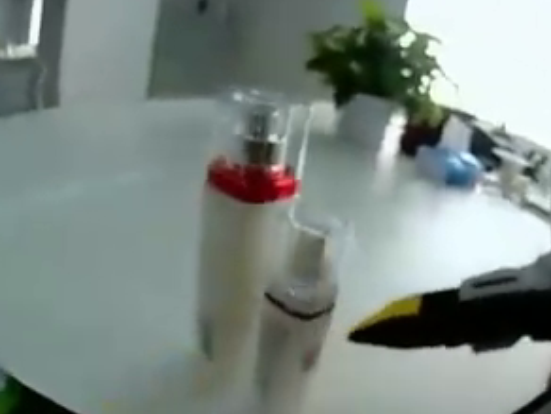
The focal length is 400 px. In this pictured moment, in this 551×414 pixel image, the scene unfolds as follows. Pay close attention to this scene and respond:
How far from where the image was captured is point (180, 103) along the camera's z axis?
3.692 ft

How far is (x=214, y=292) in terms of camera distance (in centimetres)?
20.6

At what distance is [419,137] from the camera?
0.968m

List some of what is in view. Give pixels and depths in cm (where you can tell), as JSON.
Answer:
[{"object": "shorter clear-capped bottle", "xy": [295, 324]}, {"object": "tall white bottle", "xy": [244, 258], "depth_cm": 19.2}, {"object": "potted plant", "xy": [380, 63], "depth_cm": 87.4}]

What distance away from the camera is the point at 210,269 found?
20.4 centimetres

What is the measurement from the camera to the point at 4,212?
37.8 centimetres

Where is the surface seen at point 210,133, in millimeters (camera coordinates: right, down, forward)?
(-132, -154, 811)

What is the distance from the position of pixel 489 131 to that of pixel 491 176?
43.9cm

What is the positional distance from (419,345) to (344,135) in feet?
2.678

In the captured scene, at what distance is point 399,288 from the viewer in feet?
1.207

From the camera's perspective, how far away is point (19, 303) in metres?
0.252

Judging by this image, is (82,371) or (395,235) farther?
(395,235)

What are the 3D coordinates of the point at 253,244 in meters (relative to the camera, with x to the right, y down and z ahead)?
(-0.010, 0.018, 0.190)

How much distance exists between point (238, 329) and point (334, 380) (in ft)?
0.271

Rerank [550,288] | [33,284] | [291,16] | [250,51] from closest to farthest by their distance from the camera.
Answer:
[550,288]
[33,284]
[291,16]
[250,51]

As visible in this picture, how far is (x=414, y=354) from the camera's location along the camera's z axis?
0.916 feet

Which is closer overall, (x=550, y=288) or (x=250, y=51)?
(x=550, y=288)

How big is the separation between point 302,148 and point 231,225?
2.083ft
